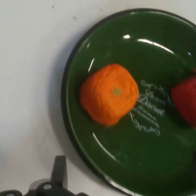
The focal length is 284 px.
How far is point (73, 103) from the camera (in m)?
0.330
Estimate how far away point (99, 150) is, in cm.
32.6
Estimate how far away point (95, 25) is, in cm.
33.7
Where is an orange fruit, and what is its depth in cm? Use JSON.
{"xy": [109, 94], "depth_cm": 30.0}
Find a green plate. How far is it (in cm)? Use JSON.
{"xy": [122, 159], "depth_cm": 33.4}
